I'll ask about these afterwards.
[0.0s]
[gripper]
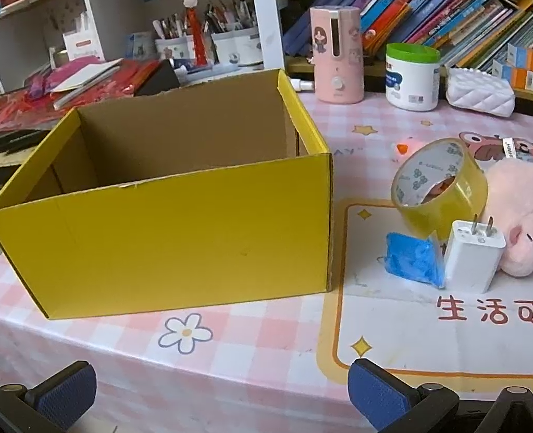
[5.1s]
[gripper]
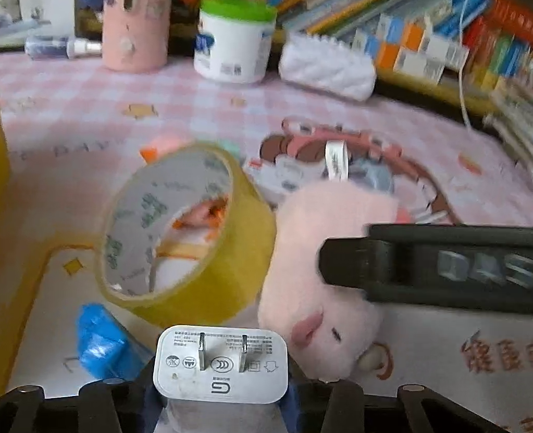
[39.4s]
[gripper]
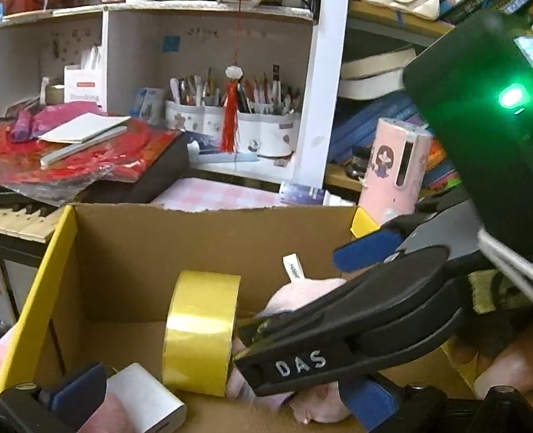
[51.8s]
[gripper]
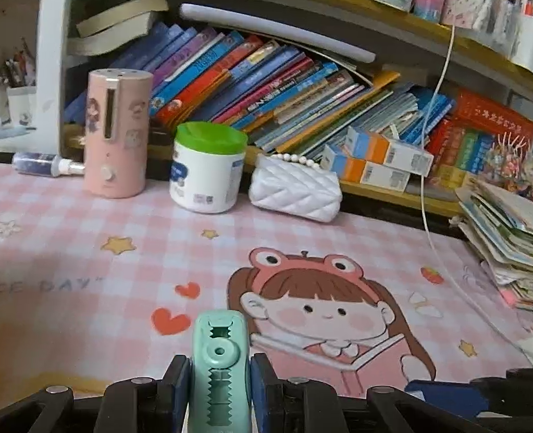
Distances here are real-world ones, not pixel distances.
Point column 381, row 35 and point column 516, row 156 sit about 0.35 meters from each other.
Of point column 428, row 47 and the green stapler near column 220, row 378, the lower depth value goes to the green stapler near column 220, row 378.
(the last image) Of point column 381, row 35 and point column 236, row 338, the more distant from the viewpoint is point column 381, row 35.
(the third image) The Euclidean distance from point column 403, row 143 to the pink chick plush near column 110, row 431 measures 0.47 meters.
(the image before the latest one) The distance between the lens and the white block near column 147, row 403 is 0.23 meters.
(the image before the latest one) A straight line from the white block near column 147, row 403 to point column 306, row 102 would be 0.51 meters long.
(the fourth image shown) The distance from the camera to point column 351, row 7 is 0.54 meters.
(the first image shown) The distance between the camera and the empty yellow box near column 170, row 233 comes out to 0.26 meters.
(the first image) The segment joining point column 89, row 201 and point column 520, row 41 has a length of 0.83 meters.
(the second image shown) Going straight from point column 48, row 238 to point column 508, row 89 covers 0.70 meters.
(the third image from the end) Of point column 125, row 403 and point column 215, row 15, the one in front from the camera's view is point column 125, row 403.
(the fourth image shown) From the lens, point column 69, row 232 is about 0.40 meters away.
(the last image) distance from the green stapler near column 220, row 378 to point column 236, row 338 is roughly 0.02 meters
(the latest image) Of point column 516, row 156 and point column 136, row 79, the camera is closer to point column 136, row 79.
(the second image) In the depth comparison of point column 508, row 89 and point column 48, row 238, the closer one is point column 48, row 238.
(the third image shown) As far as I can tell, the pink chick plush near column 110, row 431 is 0.18 meters from the camera.
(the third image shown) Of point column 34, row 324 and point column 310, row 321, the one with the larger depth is point column 34, row 324.
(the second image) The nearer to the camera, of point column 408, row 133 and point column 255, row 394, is point column 255, row 394.
